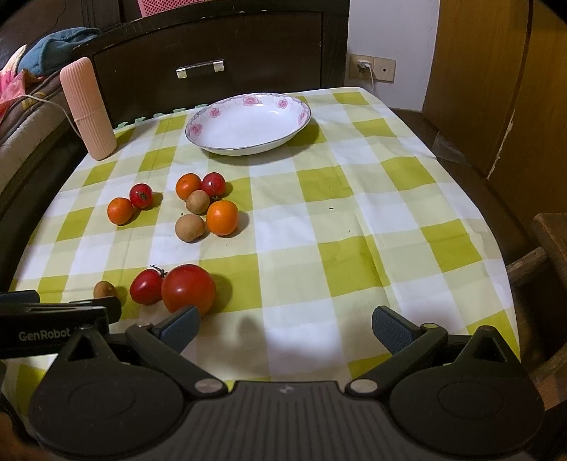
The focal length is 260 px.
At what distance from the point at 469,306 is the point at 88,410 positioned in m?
0.257

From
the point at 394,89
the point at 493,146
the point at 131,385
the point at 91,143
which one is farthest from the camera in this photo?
the point at 394,89

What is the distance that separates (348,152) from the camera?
32.8 cm

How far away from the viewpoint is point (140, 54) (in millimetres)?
339

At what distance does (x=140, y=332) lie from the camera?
0.079 metres

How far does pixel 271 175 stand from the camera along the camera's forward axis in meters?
0.306

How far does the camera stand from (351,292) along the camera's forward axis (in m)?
0.210

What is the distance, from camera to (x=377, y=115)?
1.249 ft

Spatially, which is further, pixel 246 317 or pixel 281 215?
pixel 281 215

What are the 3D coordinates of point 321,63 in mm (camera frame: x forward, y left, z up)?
(403, -67, 339)

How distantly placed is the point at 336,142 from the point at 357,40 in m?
0.635

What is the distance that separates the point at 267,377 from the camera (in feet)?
0.558

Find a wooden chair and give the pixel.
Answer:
[549,248]

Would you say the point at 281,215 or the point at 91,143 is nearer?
the point at 281,215

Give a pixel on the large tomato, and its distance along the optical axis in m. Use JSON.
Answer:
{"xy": [189, 289], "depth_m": 0.180}

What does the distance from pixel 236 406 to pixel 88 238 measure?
1.013 feet

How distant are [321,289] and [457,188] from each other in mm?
224

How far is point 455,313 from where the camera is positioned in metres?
0.187

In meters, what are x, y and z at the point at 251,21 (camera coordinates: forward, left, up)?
(0.329, 0.059, 0.387)
